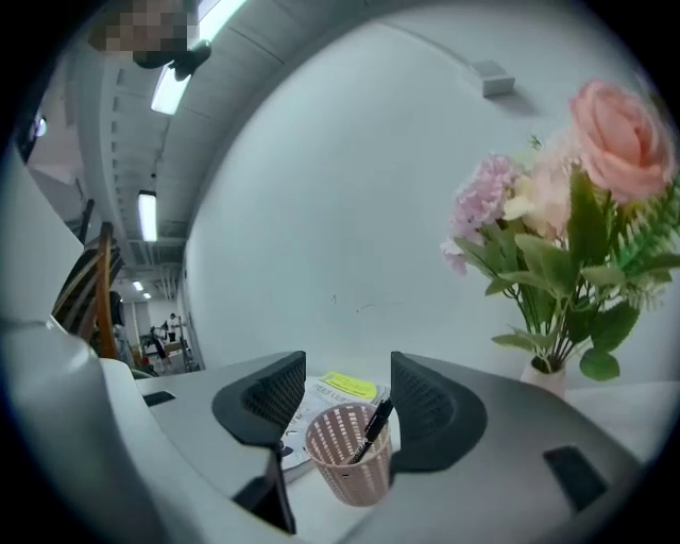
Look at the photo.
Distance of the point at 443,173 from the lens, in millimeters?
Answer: 248
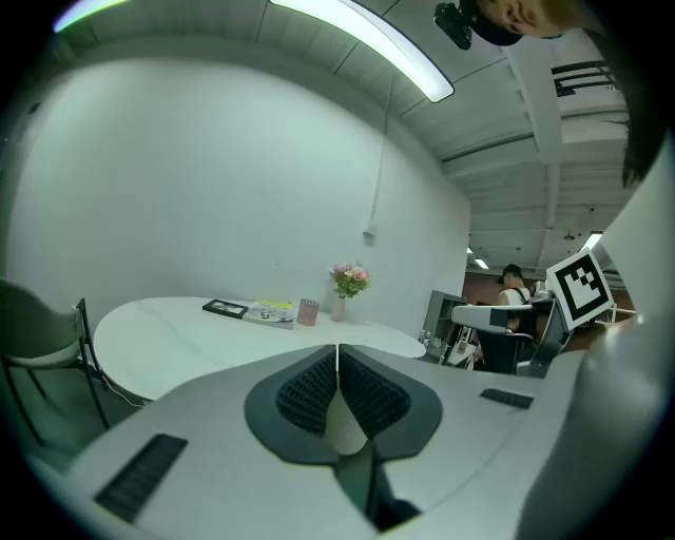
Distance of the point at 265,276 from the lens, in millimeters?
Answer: 797
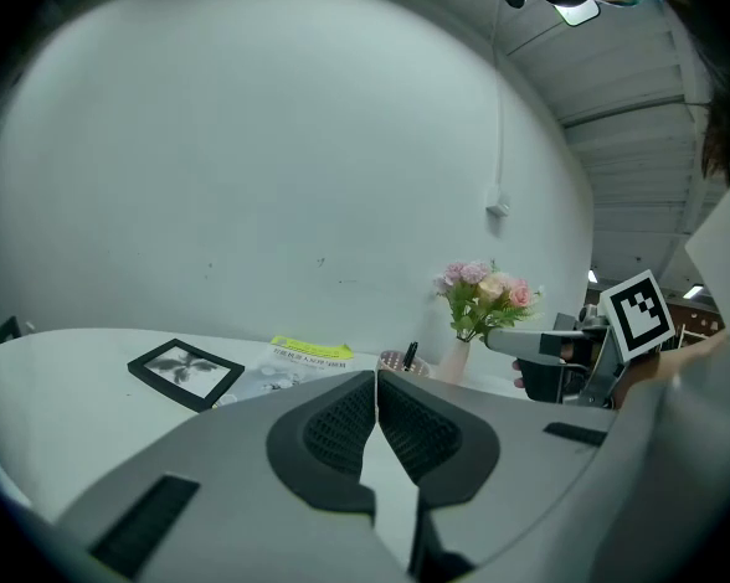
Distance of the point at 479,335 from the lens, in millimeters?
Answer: 385
